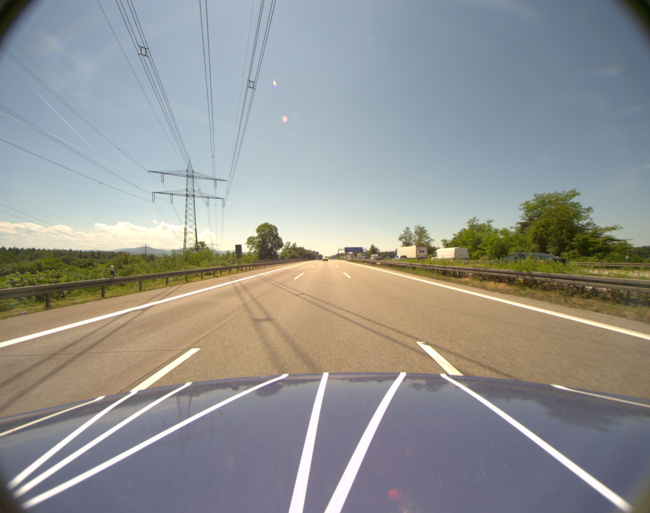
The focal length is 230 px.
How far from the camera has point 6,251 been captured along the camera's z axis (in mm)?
55809

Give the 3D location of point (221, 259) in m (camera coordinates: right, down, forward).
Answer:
(-14.22, 0.03, 31.08)

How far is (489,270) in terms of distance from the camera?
35.3 ft

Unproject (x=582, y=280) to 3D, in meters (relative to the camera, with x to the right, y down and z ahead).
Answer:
(7.58, 0.65, 6.74)

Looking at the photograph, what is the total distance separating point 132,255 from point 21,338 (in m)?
61.2

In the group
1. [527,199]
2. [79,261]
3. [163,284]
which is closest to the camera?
[163,284]

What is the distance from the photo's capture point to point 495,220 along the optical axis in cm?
4658

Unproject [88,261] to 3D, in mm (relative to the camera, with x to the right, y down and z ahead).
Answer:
(-60467, 641, 58122)

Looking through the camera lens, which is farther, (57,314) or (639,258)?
(639,258)

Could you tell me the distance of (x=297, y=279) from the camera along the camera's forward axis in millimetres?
16103

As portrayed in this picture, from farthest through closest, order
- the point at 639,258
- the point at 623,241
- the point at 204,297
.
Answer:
1. the point at 623,241
2. the point at 639,258
3. the point at 204,297

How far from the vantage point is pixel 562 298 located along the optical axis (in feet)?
24.2

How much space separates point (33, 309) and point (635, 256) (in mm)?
44633

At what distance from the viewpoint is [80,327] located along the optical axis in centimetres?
590

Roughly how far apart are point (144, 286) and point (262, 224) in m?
67.5

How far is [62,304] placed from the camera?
9072mm

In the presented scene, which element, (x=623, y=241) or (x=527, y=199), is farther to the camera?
(x=527, y=199)

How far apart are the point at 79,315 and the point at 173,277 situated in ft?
24.4

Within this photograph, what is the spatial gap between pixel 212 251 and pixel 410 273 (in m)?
26.2

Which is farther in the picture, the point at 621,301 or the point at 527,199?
the point at 527,199

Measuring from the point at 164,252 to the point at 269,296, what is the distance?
22275 mm

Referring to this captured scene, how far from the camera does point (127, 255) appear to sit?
51554mm

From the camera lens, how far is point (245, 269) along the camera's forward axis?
2960cm
